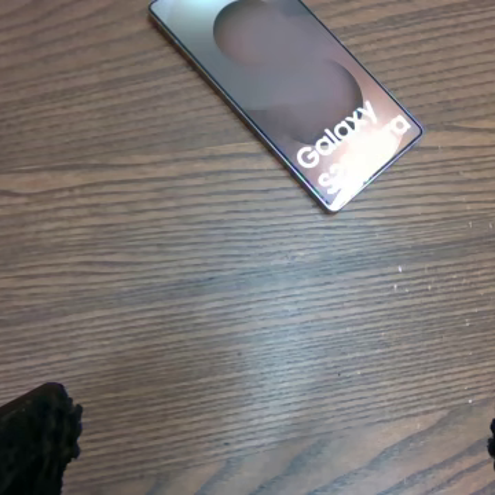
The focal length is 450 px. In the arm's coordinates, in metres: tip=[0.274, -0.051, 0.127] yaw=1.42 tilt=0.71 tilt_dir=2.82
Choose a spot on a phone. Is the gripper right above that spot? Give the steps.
Phone: at (286, 99)
Spot straight below the gripper: (246, 377)
Error right in the image: about 0.017 m
Error up in the image: about 0.154 m
Image right, in the arm's axes = (cos(yaw), sin(yaw)) = (cos(1.42), sin(1.42)) = (0.150, 0.989)
Image up, in the arm's axes = (-sin(yaw), cos(yaw)) = (-0.989, 0.150)
Move = error right * image right + error up * image up = 0.017 * (0.150, 0.989) + 0.154 * (-0.989, 0.150) = (-0.150, 0.040) m
New position = tip + move = (0.274, -0.051) + (-0.150, 0.040) = (0.124, -0.011) m
Distance to move = sqrt((-0.150)^2 + 0.040^2) = 0.155 m
Lined up (within 0.02 m)? 0.155 >= 0.02, so no
